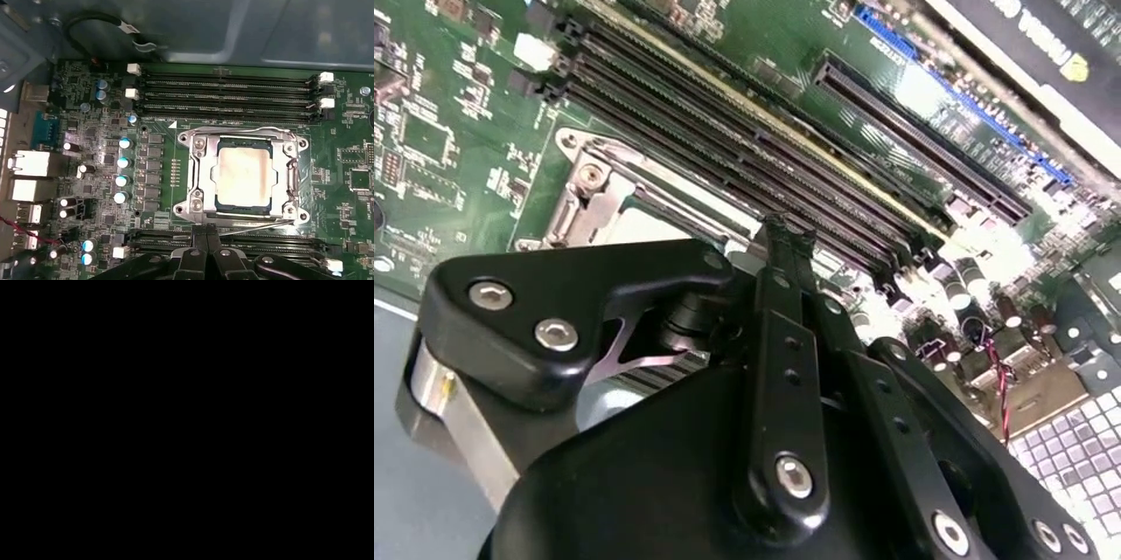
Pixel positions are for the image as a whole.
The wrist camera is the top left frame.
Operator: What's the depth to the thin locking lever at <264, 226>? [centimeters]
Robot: 18.0 centimeters
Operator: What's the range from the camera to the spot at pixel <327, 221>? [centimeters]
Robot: 18.2 centimeters
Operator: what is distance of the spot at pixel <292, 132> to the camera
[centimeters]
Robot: 18.9 centimeters
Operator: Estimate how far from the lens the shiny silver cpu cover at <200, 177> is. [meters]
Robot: 0.183 meters
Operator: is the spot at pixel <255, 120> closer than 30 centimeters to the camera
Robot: Yes
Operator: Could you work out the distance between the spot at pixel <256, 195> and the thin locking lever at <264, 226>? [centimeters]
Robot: 2.5 centimeters
